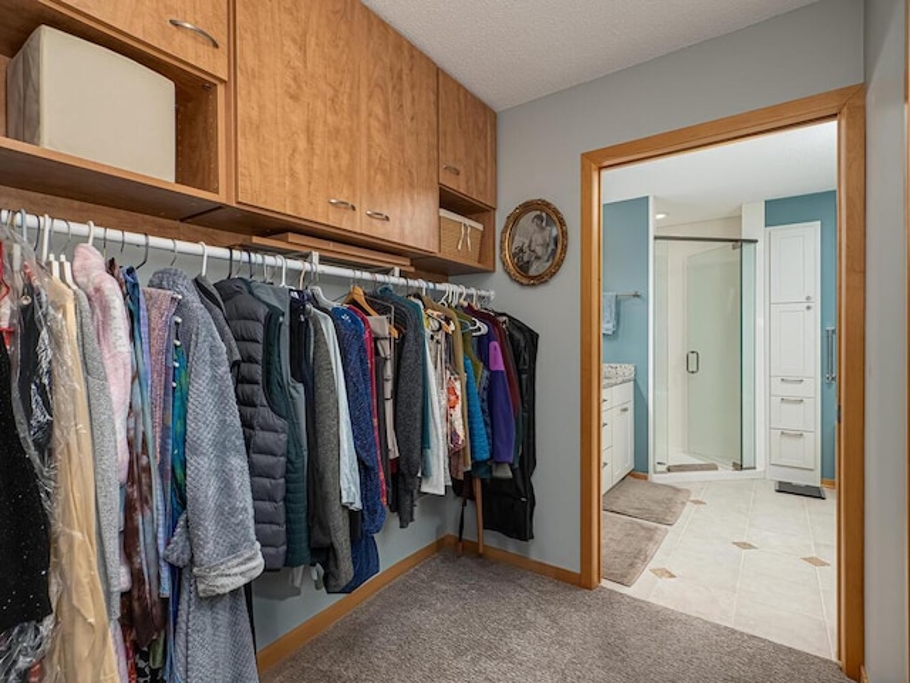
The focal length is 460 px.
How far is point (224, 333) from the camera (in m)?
1.247
